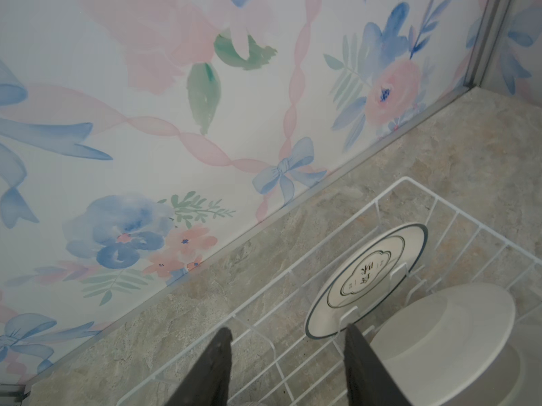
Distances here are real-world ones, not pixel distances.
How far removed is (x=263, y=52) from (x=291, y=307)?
365 mm

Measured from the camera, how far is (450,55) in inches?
18.71

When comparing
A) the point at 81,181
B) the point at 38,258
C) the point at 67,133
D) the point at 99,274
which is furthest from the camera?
the point at 99,274

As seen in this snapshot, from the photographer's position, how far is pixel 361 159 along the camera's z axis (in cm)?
49.5

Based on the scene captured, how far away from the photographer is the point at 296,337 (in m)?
0.341

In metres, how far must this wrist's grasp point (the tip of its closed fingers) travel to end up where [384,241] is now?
0.189

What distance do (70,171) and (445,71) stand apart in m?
0.721

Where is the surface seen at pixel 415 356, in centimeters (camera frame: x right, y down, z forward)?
(11.7, 11.6, 17.4)

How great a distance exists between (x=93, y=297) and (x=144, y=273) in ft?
0.305

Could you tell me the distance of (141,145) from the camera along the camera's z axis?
33.3cm

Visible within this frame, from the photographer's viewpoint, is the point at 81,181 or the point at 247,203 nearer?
the point at 81,181

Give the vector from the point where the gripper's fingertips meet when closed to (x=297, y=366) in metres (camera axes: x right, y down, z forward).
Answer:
(0.034, 0.166, 0.225)

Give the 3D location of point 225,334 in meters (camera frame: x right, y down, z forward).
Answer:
(-0.018, 0.048, 0.089)

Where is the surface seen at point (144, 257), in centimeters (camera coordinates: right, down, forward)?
(-23.5, 9.7, 43.9)

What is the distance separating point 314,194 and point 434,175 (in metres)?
0.230

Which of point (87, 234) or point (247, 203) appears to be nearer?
point (87, 234)

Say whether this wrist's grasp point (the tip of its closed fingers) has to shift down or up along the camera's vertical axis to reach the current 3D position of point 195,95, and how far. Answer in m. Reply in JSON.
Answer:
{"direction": "up", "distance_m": 0.191}

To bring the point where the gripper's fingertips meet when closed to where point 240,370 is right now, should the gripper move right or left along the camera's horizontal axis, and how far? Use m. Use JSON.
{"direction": "left", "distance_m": 0.050}

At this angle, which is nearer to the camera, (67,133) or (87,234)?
(67,133)

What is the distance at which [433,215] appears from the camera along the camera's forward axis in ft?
1.217

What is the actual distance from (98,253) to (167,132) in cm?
23.1

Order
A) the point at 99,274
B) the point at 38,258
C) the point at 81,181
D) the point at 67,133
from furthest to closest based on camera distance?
the point at 99,274, the point at 38,258, the point at 81,181, the point at 67,133

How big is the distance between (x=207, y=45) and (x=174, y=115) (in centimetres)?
9.6

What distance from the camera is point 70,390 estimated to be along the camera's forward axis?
0.427 m

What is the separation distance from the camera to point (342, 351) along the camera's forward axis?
30.9 centimetres

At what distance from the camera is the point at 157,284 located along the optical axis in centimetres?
48.7

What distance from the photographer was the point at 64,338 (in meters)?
0.467
